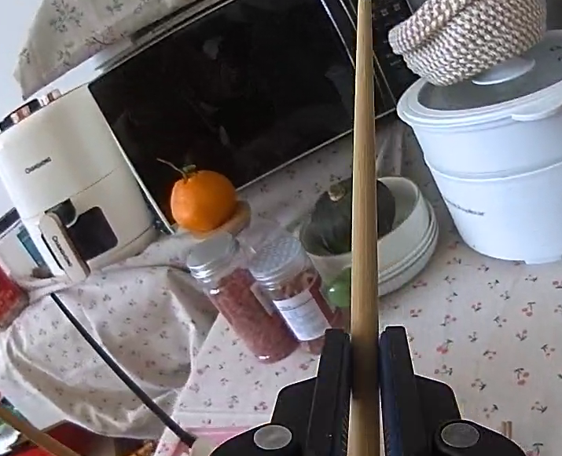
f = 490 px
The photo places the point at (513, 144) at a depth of 0.368 m.
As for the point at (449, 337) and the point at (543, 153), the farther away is the point at (449, 337).
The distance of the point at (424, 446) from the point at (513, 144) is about 0.355 m.
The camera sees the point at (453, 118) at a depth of 0.387 m.
